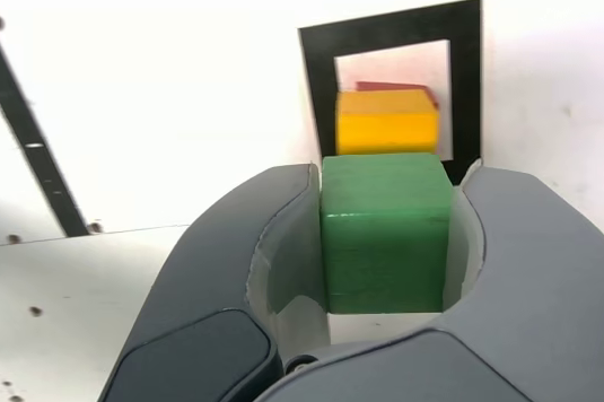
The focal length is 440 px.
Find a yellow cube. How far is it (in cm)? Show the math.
Position in the image: (378, 121)
Edge pixels: (337, 123), (437, 120)
Span in the image = sqrt((437 - 337)**2 + (123 - 120)**2) = 100 px
Physical span ~ 4.2 cm
Distance = focal length * physical span / span in the image = 440 * 4.2 / 100 = 18.5 cm
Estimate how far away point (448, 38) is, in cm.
23.8
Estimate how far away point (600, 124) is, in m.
0.255
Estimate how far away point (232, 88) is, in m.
0.256
